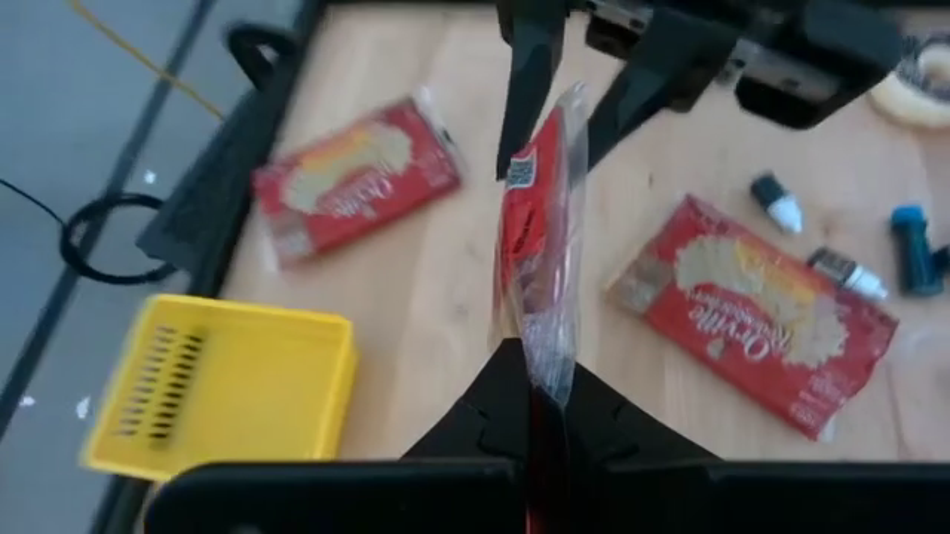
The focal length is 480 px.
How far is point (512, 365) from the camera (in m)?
0.090
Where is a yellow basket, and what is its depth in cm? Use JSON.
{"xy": [232, 384], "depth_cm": 35.0}
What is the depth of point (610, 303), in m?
0.346
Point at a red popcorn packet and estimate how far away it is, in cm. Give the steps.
Location: (790, 335)
Endpoints: (715, 369), (790, 257)
Size in the image = √((790 − 715)² + (369 − 257)²) = 135 px
Real size ≈ 9.3 cm
Depth = focal length × real size ÷ size in the image = 480 × 9.3 ÷ 135 = 33.1 cm
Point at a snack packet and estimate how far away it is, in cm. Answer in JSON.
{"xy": [542, 205], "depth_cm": 10.0}
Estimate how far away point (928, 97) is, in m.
0.351
